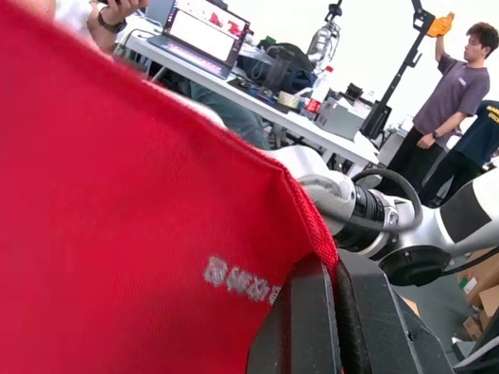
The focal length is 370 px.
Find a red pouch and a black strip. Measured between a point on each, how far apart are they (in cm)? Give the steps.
Red pouch: at (148, 236), depth ≈ 10.5 cm
Black strip: at (464, 216), depth ≈ 32.7 cm
Difference in the image plane ≈ 19.4 cm
Depth difference = 32.7 - 10.5 = 22.2 cm
Straight-line distance = √(difference in the image plane² + depth difference²) = √(19.4² + 22.2²) = 29.5 cm
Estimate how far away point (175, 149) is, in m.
0.10
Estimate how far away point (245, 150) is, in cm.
9.1
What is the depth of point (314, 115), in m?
1.36
